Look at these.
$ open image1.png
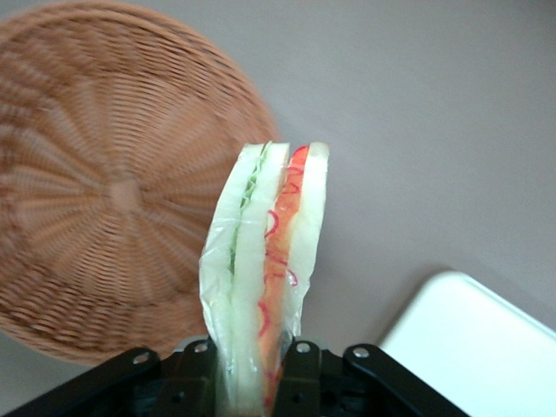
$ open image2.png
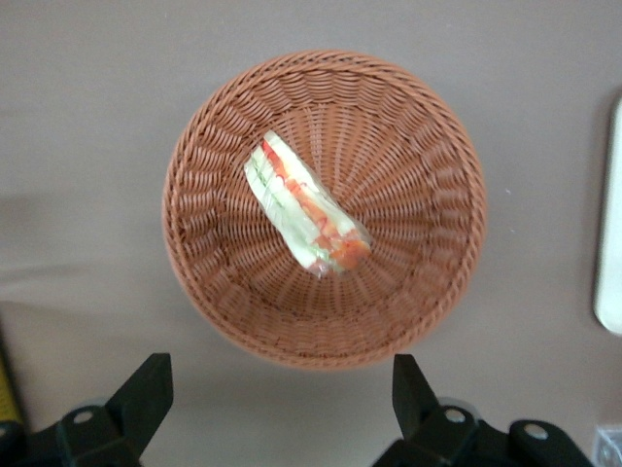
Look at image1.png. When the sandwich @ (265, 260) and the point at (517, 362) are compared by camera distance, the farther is the point at (517, 362).
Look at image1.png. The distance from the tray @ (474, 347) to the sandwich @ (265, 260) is 32.4 centimeters.
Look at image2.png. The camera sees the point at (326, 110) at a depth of 36.0 centimeters.
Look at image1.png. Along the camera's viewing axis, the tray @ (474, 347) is 34.6 centimeters out.
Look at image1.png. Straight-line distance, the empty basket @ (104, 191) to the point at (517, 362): 44.6 centimeters.
